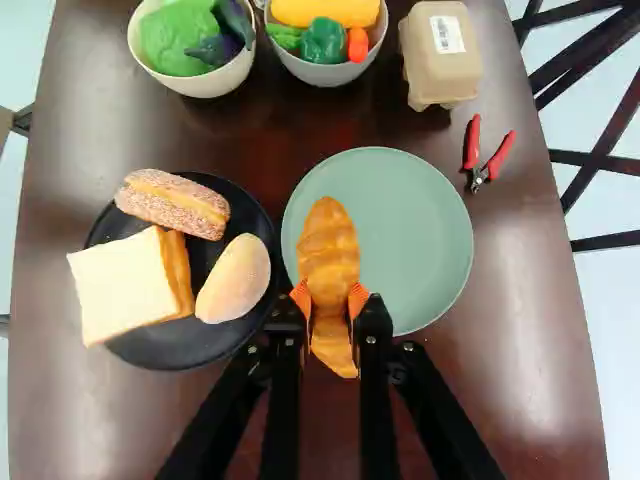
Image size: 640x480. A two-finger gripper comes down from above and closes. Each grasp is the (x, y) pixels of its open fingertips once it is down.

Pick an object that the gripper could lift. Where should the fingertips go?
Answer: [[162, 235], [188, 174]]

